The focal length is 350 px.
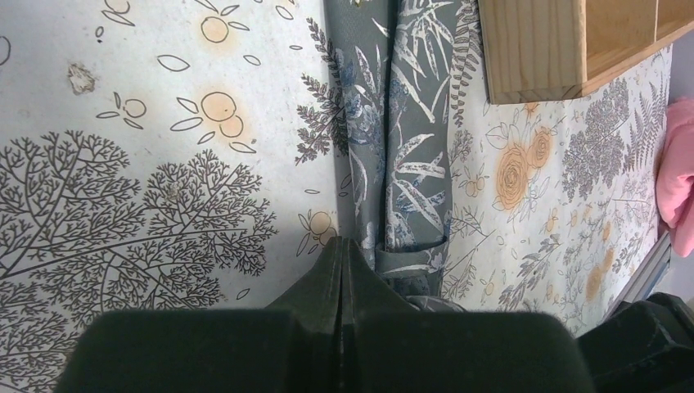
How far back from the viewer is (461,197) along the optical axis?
205mm

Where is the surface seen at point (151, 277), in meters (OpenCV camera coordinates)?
(-0.063, 0.025, 0.111)

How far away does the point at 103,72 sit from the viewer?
0.097 meters

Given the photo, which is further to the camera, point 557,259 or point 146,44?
point 557,259

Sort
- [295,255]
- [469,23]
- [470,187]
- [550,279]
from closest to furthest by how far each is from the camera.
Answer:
1. [295,255]
2. [469,23]
3. [470,187]
4. [550,279]

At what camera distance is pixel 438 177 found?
0.167 meters

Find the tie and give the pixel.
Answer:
(410, 147)

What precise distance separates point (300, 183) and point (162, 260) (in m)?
0.055

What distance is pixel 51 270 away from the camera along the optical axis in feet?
0.314

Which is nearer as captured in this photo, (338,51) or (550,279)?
(338,51)

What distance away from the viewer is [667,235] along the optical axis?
538mm

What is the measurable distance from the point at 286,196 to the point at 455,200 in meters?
0.107

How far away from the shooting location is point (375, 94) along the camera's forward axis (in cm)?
14.4

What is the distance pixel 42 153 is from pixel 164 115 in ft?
0.105

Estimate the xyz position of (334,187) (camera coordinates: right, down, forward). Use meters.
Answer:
(-0.006, -0.005, 0.149)

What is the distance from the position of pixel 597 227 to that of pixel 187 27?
39.7cm

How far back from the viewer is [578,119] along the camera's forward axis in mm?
289

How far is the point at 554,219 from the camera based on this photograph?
0.286 meters
